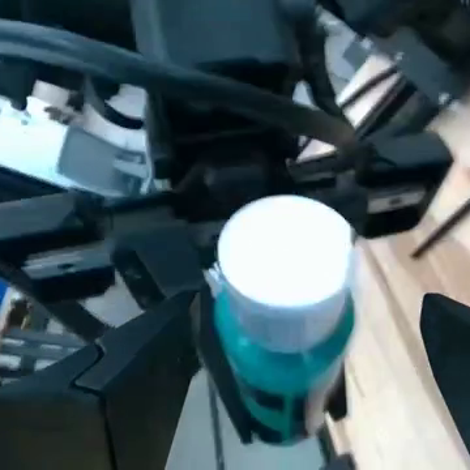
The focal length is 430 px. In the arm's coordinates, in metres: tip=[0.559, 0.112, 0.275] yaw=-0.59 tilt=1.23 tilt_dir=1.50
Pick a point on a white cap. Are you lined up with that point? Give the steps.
White cap: pixel (285, 250)
Where the gripper would land if lowered vertically: (313, 309)
Offset right in the picture ≈ 0.021 m, after correcting for the viewing angle (in raw pixels, the point is left of the landing spot)
Offset up in the picture ≈ -0.002 m
Picture right, in the arm's axes = (cos(yaw), sin(yaw)) = (cos(-0.59), sin(-0.59)) = (0.831, -0.556)
Picture up, in the arm's axes = (-sin(yaw), cos(yaw)) = (0.556, 0.831)
Move = offset right × picture right + offset up × picture up = 0.021 × (0.831, -0.556) + (-0.002) × (0.556, 0.831) = (0.016, -0.013) m
New position = tip + move = (0.559, 0.112) + (0.016, -0.013) = (0.575, 0.099) m
Length of the move = √(0.016² + (-0.013)²) = 0.021 m
Lined up (within 0.02 m)? 0.021 ≥ 0.02, so no
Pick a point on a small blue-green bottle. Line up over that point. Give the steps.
Small blue-green bottle: pixel (285, 319)
Where the gripper would land if lowered vertically: (313, 309)
Offset right in the picture ≈ 0.017 m, after correcting for the viewing angle (in raw pixels, the point is left of the landing spot)
Offset up in the picture ≈ -0.015 m
Picture right, in the arm's axes = (cos(yaw), sin(yaw)) = (cos(-0.59), sin(-0.59)) = (0.831, -0.556)
Picture up, in the arm's axes = (-sin(yaw), cos(yaw)) = (0.556, 0.831)
Move = offset right × picture right + offset up × picture up = 0.017 × (0.831, -0.556) + (-0.015) × (0.556, 0.831) = (0.006, -0.022) m
New position = tip + move = (0.559, 0.112) + (0.006, -0.022) = (0.565, 0.090) m
Length of the move = √(0.006² + (-0.022)²) = 0.023 m
Lined up to begin with (within 0.02 m)? 0.023 ≥ 0.02, so no
